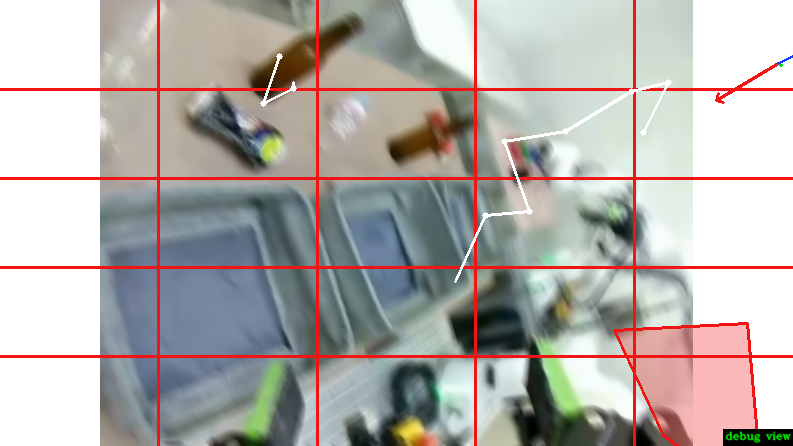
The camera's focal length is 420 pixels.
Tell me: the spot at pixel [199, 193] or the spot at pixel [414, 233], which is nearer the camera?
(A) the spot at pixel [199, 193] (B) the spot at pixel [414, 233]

A

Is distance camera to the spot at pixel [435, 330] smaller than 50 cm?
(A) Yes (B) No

B

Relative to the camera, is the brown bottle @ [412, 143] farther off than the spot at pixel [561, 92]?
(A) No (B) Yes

A

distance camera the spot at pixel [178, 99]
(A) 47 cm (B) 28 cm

A

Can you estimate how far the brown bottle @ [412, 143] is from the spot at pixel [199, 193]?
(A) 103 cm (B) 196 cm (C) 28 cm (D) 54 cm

D

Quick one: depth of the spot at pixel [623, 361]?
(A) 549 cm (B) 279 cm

B

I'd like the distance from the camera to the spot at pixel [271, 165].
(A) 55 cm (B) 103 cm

A

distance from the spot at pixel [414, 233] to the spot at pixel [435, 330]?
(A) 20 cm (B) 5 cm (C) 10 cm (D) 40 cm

D

